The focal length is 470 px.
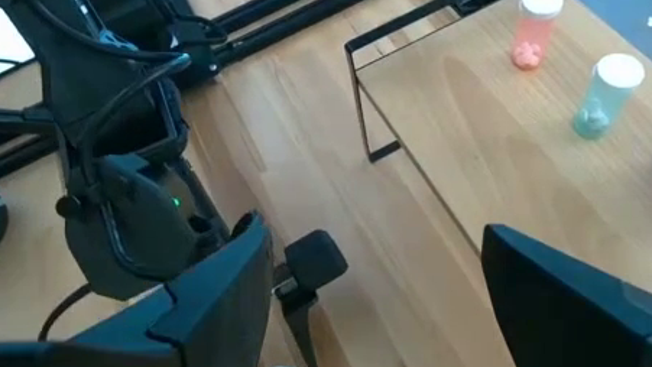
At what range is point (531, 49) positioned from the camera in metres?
0.347

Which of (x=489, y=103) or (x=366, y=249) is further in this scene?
(x=366, y=249)

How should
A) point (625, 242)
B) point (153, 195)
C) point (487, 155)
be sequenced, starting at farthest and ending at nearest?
point (487, 155) → point (625, 242) → point (153, 195)

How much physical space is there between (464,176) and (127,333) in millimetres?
295

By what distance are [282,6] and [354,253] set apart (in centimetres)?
36.7

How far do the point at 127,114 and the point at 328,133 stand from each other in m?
0.292

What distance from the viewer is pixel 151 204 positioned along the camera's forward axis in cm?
25.8

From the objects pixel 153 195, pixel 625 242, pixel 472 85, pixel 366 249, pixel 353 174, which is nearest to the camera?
pixel 153 195

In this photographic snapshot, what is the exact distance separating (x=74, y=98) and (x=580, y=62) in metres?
0.357

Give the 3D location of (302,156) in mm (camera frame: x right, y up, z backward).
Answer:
(-26, 31, -533)

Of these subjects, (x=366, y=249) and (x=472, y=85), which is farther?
(x=366, y=249)

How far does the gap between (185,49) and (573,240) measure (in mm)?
487

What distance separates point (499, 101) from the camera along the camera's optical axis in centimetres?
35.2

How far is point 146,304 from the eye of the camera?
0.070 metres

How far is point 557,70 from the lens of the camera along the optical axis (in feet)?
1.171

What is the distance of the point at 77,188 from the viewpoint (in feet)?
0.854

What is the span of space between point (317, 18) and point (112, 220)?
17.65 inches

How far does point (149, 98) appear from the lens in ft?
0.911

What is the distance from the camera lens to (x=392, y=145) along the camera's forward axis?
51.7 cm

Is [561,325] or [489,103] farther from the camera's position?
[489,103]

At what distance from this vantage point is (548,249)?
0.090 meters

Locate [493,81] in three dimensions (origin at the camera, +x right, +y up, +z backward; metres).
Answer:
(0.132, 0.080, -0.362)

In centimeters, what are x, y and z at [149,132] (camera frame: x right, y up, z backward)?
(-10.5, 3.1, -28.1)
